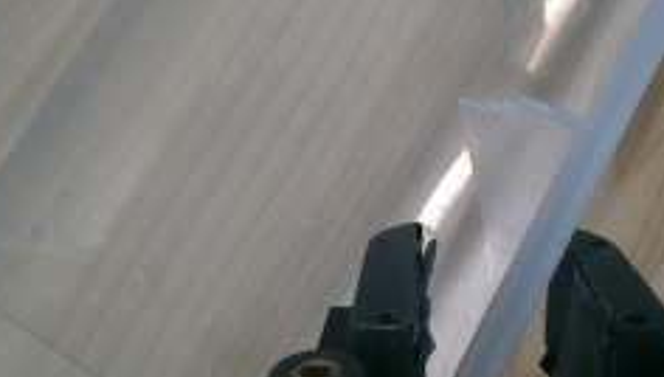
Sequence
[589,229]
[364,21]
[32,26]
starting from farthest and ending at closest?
[32,26] > [364,21] > [589,229]

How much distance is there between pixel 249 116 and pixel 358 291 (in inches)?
5.21

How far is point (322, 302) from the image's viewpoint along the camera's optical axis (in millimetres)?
182

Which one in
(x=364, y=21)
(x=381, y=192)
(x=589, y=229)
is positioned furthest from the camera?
(x=364, y=21)

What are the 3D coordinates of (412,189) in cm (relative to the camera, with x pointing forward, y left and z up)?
(18.5, -2.5, -0.1)

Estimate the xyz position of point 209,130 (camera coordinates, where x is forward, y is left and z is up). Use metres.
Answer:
(0.212, 0.039, 0.018)

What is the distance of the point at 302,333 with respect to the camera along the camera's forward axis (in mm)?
181

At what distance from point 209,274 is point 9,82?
11.0cm

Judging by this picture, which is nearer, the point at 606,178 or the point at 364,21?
the point at 606,178

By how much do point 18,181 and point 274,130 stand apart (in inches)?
3.62

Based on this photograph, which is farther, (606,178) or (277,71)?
(277,71)

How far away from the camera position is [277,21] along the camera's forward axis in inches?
8.57

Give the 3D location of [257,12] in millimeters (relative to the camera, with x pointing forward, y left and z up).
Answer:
(221, 24, 60)

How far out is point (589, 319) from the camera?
7.7 cm

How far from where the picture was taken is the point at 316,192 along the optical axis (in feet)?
0.636

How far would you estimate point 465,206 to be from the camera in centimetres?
17.9

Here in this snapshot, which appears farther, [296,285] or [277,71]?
[277,71]

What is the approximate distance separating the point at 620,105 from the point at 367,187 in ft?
0.395

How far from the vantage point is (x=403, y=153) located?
0.622 feet

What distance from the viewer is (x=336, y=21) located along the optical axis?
0.693 ft

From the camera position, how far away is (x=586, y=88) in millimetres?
179

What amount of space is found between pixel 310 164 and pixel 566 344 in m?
0.123

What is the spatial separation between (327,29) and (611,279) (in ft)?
0.499
